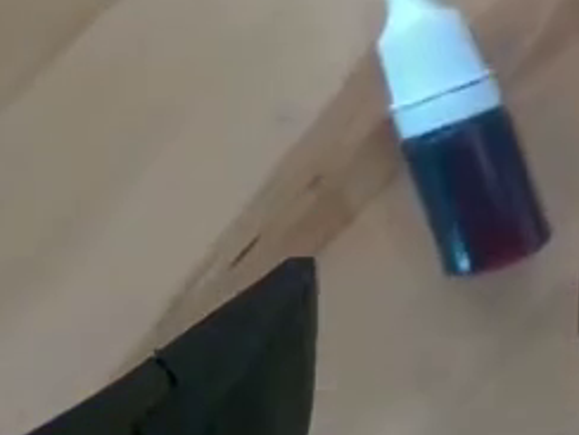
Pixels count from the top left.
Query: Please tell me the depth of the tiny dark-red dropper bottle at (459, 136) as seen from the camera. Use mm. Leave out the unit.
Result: 118
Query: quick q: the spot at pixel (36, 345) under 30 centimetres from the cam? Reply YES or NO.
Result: YES
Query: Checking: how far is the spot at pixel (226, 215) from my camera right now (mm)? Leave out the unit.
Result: 134
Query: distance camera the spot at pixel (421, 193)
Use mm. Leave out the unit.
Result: 124
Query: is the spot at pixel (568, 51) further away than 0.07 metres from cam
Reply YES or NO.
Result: YES
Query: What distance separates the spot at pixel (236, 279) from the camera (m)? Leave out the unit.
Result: 0.135
